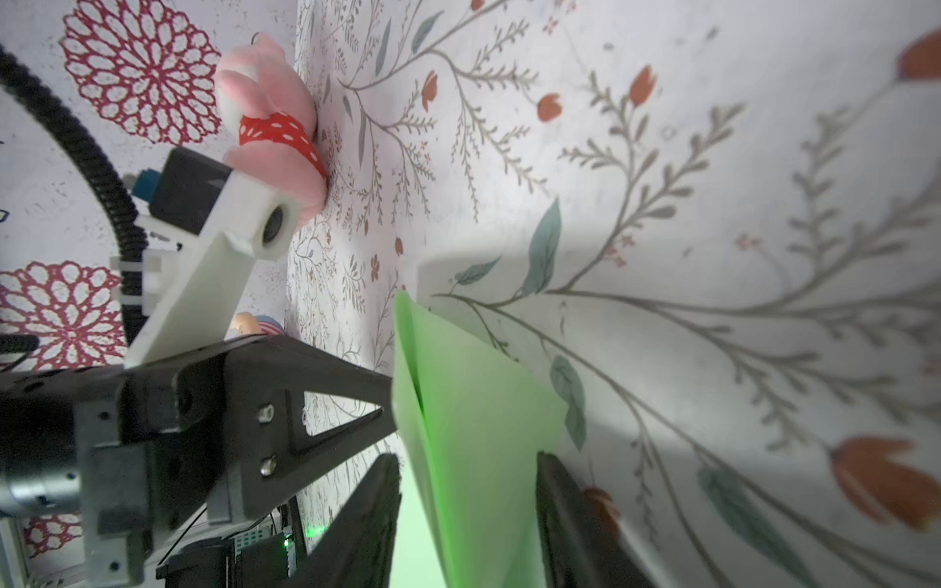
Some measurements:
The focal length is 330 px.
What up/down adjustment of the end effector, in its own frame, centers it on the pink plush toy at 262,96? Up: 3.8 in
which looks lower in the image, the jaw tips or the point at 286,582 The point at 286,582
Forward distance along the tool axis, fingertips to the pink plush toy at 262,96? 10.3 in
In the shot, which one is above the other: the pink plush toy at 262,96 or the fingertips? The pink plush toy at 262,96
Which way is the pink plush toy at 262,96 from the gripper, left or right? Left
